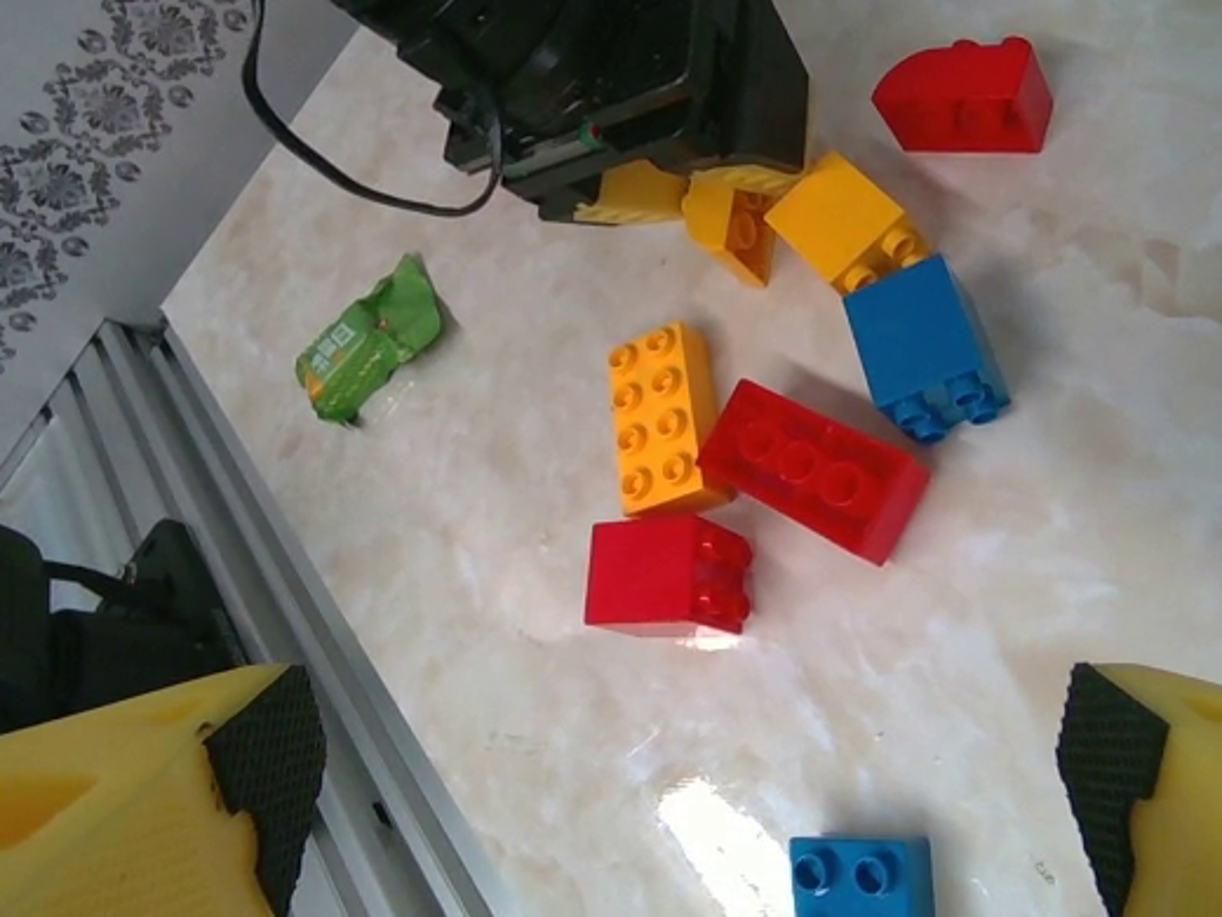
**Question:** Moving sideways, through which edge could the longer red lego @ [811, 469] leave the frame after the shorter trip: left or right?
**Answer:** Right.

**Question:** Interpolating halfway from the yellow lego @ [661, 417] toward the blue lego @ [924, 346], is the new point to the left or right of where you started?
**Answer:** Right.

